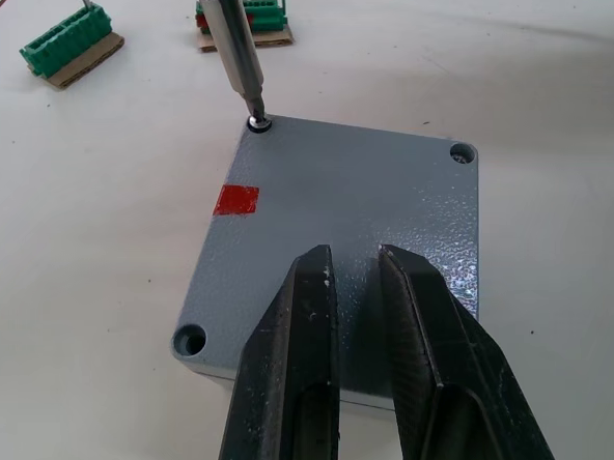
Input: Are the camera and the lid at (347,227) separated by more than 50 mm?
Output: yes
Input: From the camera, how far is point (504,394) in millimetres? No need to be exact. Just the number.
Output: 59
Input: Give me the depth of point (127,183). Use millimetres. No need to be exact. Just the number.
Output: 185
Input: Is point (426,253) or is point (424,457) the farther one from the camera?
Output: point (426,253)
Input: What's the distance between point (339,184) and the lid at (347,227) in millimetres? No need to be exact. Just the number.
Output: 14
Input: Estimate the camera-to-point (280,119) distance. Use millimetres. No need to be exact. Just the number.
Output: 123
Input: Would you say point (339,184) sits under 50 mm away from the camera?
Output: no
